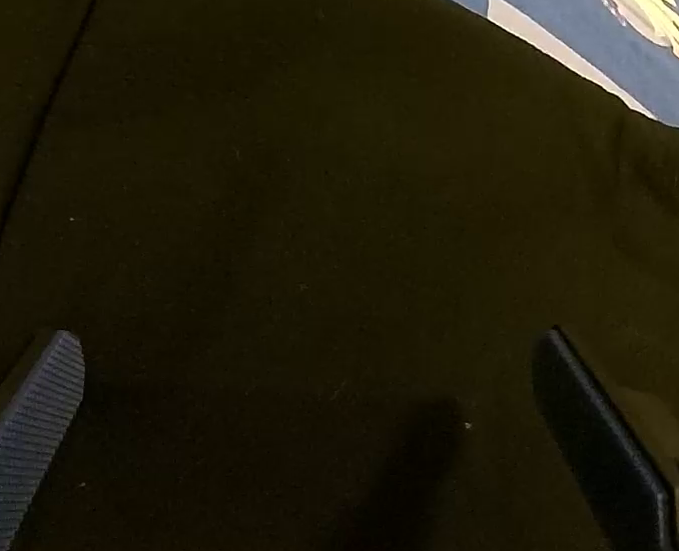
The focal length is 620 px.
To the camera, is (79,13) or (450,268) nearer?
(79,13)

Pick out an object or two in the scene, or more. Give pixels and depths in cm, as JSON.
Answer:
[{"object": "black pants", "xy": [284, 217], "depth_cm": 13.5}]

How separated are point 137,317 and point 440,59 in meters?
0.112

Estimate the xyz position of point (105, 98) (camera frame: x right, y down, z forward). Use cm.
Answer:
(-5.0, -3.7, 12.0)

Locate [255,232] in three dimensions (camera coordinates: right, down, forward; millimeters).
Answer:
(-18, -9, 131)

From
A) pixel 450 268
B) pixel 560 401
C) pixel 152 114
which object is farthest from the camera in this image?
pixel 450 268

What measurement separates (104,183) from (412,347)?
7.9 cm

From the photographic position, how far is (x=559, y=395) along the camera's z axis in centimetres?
10.4

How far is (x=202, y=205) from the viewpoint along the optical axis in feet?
0.416

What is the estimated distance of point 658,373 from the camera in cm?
19.9

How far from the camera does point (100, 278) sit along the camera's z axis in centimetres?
11.4

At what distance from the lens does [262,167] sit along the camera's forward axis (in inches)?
5.31

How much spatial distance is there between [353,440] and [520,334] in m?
0.060

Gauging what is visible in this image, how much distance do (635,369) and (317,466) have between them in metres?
0.123

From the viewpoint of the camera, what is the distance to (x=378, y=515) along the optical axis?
13.2 centimetres

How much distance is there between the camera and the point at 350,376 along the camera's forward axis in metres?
0.136

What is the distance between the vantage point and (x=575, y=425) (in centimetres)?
9.8

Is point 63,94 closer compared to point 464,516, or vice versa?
point 63,94
